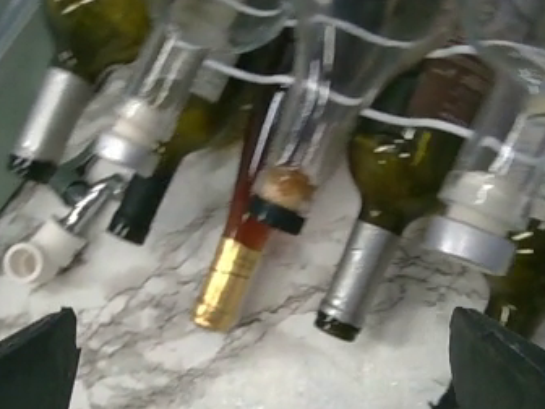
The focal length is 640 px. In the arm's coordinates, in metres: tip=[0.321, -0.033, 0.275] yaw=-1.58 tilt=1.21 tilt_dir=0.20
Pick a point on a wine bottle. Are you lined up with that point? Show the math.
Wine bottle: at (221, 98)
Where the gripper would land if lowered straight down: (498, 383)
Error right in the image ≈ -0.156 m
Error up in the image ≈ 0.200 m
Image right, in the arm's axes = (cos(yaw), sin(yaw)) = (cos(-1.58), sin(-1.58)) = (-0.009, -1.000)
Image up, in the arm's axes = (-sin(yaw), cos(yaw)) = (1.000, -0.009)
Move = error right * image right + error up * image up = -0.156 * (-0.009, -1.000) + 0.200 * (1.000, -0.009) = (0.201, 0.154) m
Target = tip + move = (0.321, -0.033) + (0.201, 0.154) = (0.522, 0.121) m
Length of the move = sqrt(0.201^2 + 0.154^2) = 0.253 m
Lined up (within 0.02 m)? 0.253 >= 0.02, so no
